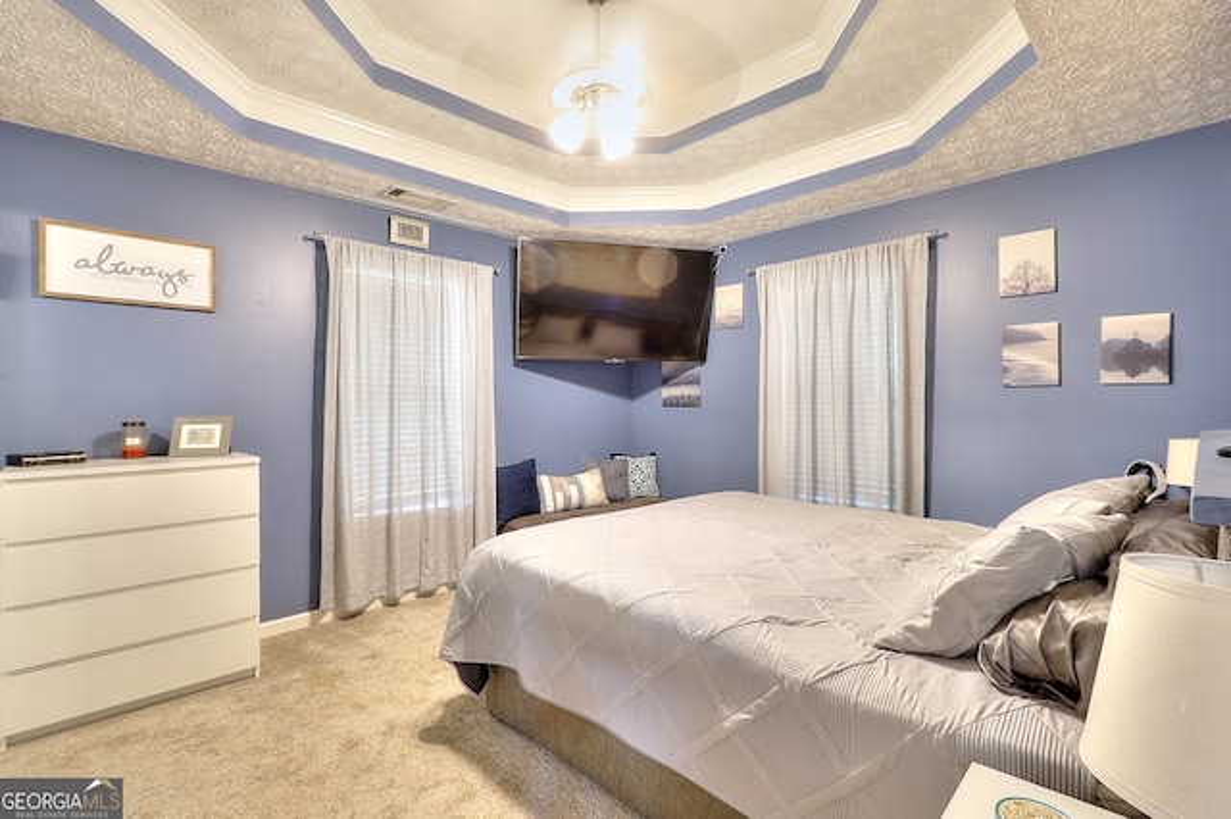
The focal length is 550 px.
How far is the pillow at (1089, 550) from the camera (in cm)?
139.5
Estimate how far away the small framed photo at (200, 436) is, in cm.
274.8
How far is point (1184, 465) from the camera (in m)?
2.215
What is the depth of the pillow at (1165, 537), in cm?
132.1
